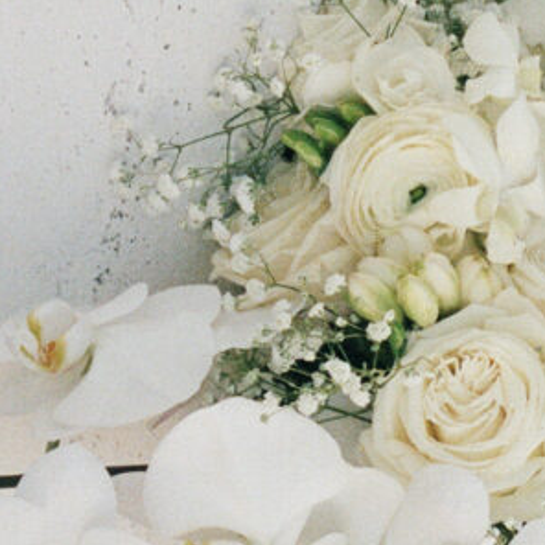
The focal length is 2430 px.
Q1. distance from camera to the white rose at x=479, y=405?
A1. It's about 28.6 in away.

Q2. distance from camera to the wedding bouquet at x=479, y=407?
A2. It's about 28.6 in away.

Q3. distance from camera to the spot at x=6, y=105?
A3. It's about 29.6 in away.

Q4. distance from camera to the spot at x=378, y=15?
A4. It's about 32.4 in away.

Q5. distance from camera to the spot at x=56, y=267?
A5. It's about 30.6 in away.

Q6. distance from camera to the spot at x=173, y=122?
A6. It's about 31.5 in away.

